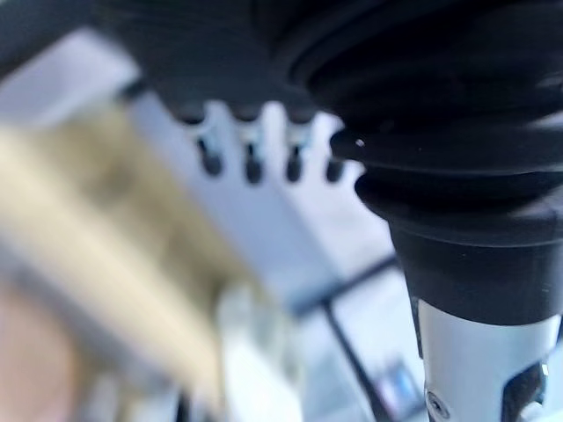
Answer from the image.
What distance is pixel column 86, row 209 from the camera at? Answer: 22 centimetres
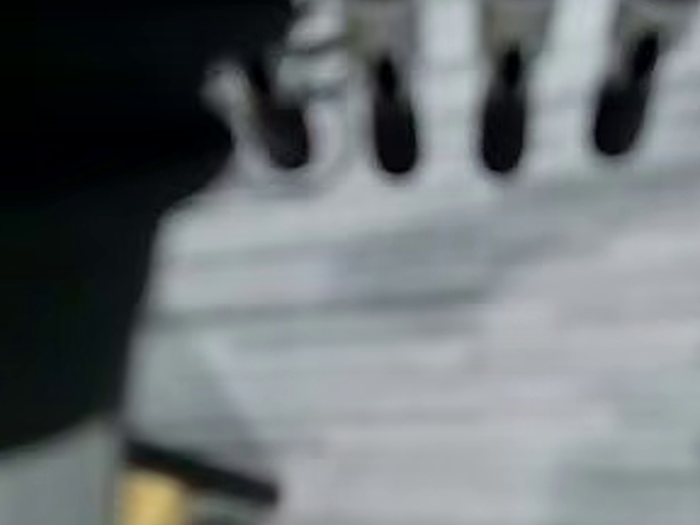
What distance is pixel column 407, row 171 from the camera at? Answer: 17 centimetres
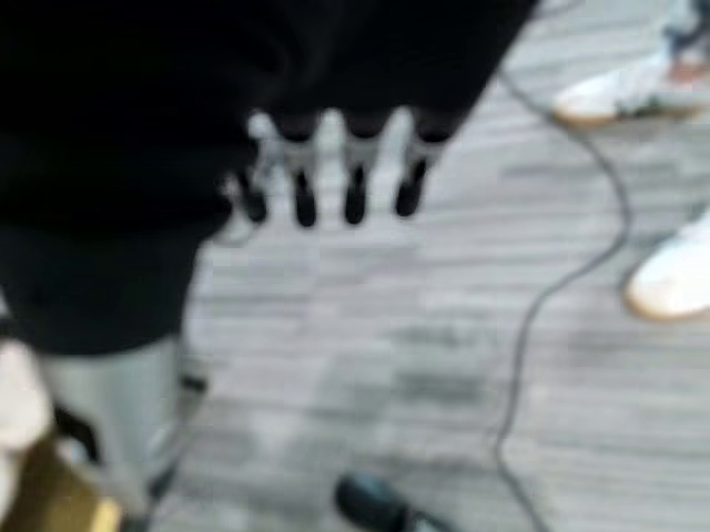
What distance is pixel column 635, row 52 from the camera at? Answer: 72 centimetres
